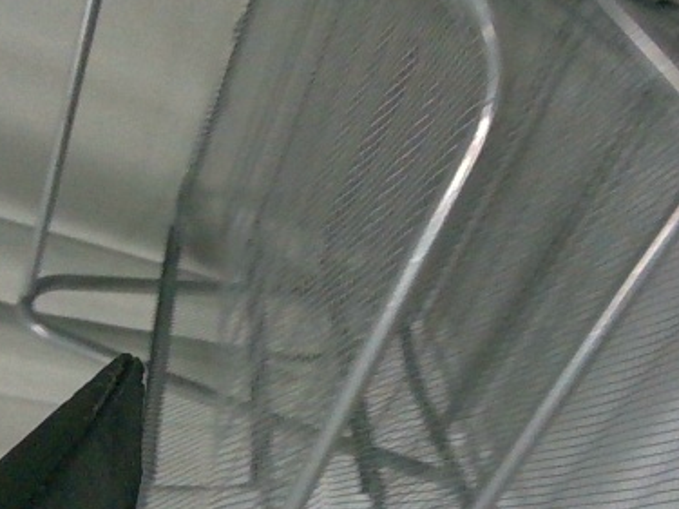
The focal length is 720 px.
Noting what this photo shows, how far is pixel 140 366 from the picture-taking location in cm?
9.8

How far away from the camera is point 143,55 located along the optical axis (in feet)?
1.55

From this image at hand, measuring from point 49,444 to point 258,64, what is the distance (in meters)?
0.44

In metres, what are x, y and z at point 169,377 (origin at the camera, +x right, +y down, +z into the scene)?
(-0.085, 0.061, 0.369)

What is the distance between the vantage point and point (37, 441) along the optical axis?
82 mm

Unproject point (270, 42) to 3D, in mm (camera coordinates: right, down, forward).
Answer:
(-47, -146, 487)

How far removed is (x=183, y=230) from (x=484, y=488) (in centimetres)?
35.2

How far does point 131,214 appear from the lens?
0.53 m

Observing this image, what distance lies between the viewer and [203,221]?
53.3 cm

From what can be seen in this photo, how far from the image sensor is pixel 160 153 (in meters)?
0.51

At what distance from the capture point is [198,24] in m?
0.47

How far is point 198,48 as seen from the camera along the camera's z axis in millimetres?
479
